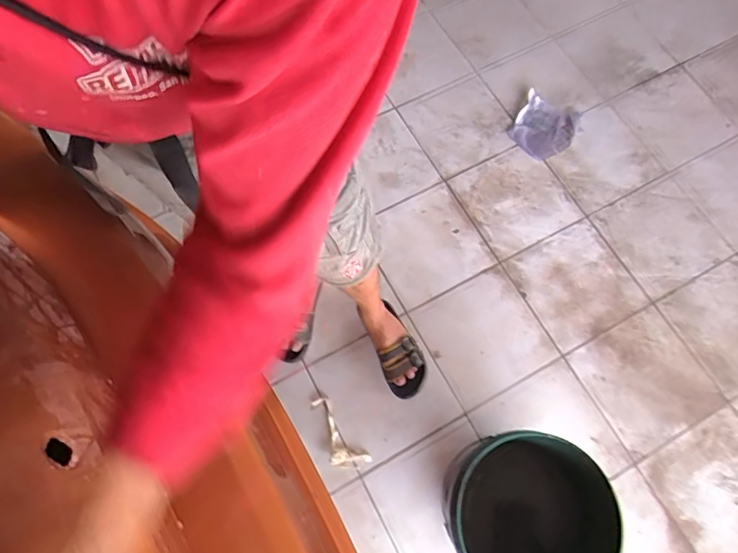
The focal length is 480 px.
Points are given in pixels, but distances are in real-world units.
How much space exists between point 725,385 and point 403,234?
92.6 centimetres

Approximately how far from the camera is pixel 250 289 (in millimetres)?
336

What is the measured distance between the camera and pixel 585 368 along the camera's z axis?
3.985 feet

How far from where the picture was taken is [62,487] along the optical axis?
40.2 centimetres

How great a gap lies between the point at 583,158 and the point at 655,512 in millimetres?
938

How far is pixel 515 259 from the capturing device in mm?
1328

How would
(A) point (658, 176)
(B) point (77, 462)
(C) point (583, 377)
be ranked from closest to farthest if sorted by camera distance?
(B) point (77, 462) < (C) point (583, 377) < (A) point (658, 176)

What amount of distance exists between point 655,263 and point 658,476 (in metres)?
0.558

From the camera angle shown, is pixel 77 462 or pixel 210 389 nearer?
pixel 210 389

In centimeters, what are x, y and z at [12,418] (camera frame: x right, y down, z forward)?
(-28.1, 11.3, 39.8)

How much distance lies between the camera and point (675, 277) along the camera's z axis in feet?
4.257

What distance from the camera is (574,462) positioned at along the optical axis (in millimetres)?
915

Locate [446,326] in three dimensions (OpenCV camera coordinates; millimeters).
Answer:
(209, 134, 1283)

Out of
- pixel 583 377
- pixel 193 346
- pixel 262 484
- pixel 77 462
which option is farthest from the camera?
pixel 583 377

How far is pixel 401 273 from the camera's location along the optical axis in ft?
4.446

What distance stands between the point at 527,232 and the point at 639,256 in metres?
0.327

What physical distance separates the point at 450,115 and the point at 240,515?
1.314m

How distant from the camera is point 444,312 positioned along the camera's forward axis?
1296 millimetres

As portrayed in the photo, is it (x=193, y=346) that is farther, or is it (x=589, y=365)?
(x=589, y=365)

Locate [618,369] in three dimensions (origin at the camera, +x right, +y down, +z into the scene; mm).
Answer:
(642, 239, 1214)

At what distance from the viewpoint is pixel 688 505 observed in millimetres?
1101

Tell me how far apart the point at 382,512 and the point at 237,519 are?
68.3cm

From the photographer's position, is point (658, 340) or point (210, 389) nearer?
point (210, 389)
